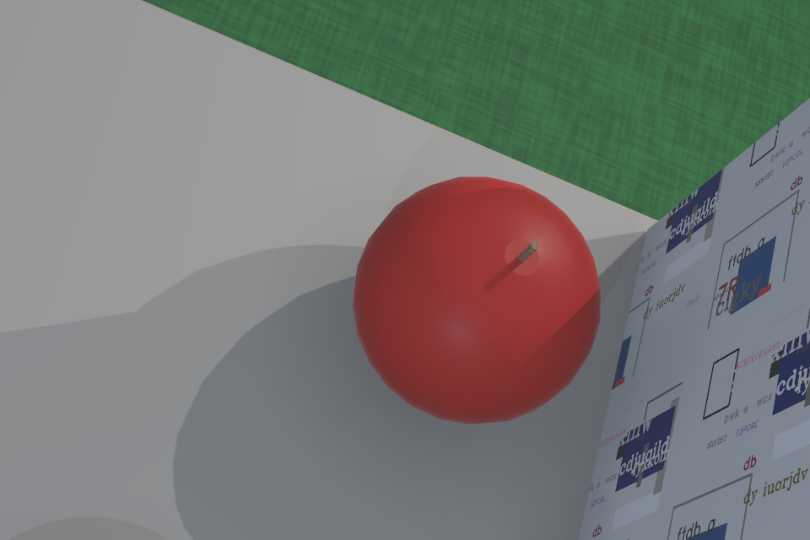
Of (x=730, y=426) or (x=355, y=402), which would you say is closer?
(x=730, y=426)

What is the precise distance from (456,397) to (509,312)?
34mm

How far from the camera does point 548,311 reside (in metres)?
0.437

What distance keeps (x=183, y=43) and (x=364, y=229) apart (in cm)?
9.7

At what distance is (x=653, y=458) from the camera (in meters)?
0.460

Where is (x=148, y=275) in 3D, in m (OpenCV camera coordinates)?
(-0.088, 0.002, 0.477)

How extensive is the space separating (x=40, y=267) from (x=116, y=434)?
63mm

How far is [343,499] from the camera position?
1.544ft

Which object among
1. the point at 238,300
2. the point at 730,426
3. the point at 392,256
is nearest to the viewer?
the point at 730,426

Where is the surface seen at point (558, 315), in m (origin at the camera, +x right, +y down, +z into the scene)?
(0.049, 0.014, 0.440)

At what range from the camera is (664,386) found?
47.5cm

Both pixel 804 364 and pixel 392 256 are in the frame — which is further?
pixel 392 256

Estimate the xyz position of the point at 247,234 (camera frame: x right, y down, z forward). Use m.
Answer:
(-0.056, -0.013, 0.495)

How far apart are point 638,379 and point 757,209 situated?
7.9 centimetres

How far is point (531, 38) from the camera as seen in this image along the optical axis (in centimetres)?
138.1

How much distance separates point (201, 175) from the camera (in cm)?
49.8

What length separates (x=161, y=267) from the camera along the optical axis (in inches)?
18.89

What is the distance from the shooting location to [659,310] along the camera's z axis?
1.663 ft

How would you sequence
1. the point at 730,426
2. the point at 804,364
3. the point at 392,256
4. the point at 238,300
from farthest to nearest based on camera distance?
the point at 238,300 → the point at 392,256 → the point at 730,426 → the point at 804,364

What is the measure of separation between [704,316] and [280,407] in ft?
0.483

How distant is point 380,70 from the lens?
1.307 metres

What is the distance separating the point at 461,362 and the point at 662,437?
0.077 meters

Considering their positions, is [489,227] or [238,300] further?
[238,300]
